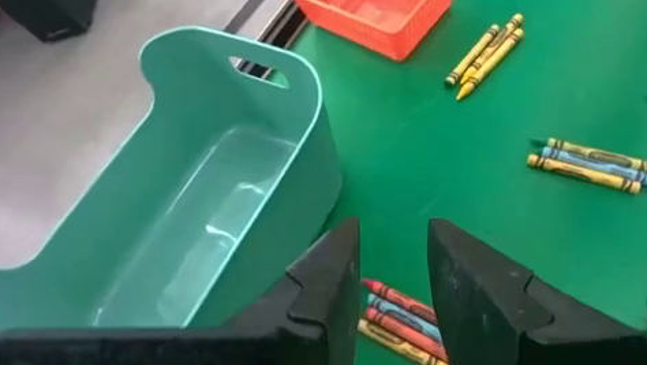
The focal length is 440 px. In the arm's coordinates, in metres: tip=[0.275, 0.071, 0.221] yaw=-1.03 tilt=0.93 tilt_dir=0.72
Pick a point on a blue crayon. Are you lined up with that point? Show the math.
Blue crayon: at (380, 304)
Where the gripper would land if lowered straight down: (451, 363)
Error right in the picture ≈ -0.047 m
Error up in the picture ≈ 0.041 m
Picture right, in the arm's axes = (cos(yaw), sin(yaw)) = (cos(-1.03), sin(-1.03)) = (0.515, -0.857)
Picture up, in the arm's axes = (-sin(yaw), cos(yaw)) = (0.857, 0.515)
Move = error right × picture right + error up × picture up = -0.047 × (0.515, -0.857) + 0.041 × (0.857, 0.515) = (0.011, 0.061) m
New position = tip + move = (0.275, 0.071) + (0.011, 0.061) = (0.286, 0.132) m
Length of the move = √(0.011² + 0.061²) = 0.062 m
Lined up (within 0.02 m)? 0.062 ≥ 0.02, so no
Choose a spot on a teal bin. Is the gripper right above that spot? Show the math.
Teal bin: at (204, 208)
Where the gripper would land if lowered straight down: (451, 363)
Error right in the picture ≈ -0.207 m
Error up in the picture ≈ 0.136 m
Picture right, in the arm's axes = (cos(yaw), sin(yaw)) = (cos(-1.03), sin(-1.03)) = (0.515, -0.857)
Picture up, in the arm's axes = (-sin(yaw), cos(yaw)) = (0.857, 0.515)
Move = error right × picture right + error up × picture up = -0.207 × (0.515, -0.857) + 0.136 × (0.857, 0.515) = (0.010, 0.247) m
New position = tip + move = (0.275, 0.071) + (0.010, 0.247) = (0.285, 0.318) m
Length of the move = √(0.010² + 0.247²) = 0.247 m
Lined up (within 0.02 m)? 0.247 ≥ 0.02, so no
